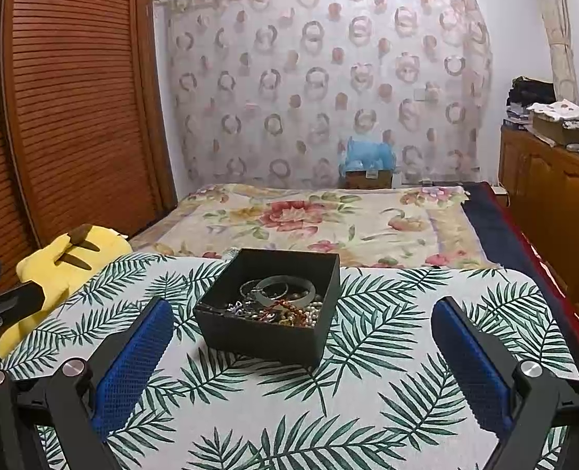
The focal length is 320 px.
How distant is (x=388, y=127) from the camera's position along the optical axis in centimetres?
200.6

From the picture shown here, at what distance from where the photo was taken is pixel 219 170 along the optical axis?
2382 millimetres

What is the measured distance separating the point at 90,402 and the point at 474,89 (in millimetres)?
2309

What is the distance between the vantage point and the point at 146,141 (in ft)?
4.397

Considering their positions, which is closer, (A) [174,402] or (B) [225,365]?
(A) [174,402]

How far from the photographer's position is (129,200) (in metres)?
1.261

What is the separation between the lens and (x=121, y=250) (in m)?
0.792

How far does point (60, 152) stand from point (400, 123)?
6.403 ft

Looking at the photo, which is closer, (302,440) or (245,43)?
(302,440)

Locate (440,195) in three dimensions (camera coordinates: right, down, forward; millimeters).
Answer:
(691, -176, 1346)

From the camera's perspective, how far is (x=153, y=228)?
121.2 centimetres

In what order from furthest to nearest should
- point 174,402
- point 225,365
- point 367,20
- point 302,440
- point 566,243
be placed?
1. point 367,20
2. point 566,243
3. point 225,365
4. point 174,402
5. point 302,440

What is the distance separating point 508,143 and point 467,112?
1.186 feet

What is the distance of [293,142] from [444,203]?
1.231m

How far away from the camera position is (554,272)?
122.2cm

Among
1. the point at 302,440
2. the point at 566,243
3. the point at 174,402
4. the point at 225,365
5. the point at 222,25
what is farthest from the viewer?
the point at 222,25

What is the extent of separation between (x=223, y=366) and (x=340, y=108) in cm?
201.7

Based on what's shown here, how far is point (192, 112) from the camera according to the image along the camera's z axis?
7.244ft

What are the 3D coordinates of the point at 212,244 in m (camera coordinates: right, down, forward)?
(-0.282, 0.036, 1.159)

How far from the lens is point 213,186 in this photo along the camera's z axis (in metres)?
1.626

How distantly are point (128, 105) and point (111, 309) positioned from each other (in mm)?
1123

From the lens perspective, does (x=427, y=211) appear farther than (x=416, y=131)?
No

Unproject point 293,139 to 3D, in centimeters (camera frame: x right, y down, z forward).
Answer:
(2.8, -66.8, 216.7)
